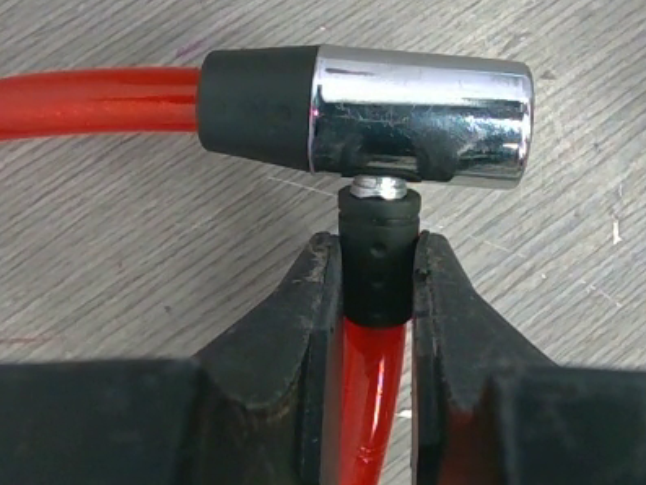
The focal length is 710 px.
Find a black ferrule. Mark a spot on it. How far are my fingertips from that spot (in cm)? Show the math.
Where the fingertips would meet: pixel (371, 253), depth ≈ 14.9 cm
Black ferrule: pixel (381, 225), depth ≈ 12.8 cm
Ahead = object depth − fingertip depth = 12.8 − 14.9 = -2.1 cm
Right of the fingertips ≈ 0.2 cm
Down from the fingertips ≈ -0.8 cm
Total distance = √(ahead² + right² + down²) = √((-2.1)² + 0.2² + (-0.8)²) = 2.3 cm
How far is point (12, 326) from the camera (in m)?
0.18
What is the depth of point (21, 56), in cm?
17.5
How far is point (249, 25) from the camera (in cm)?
18.5
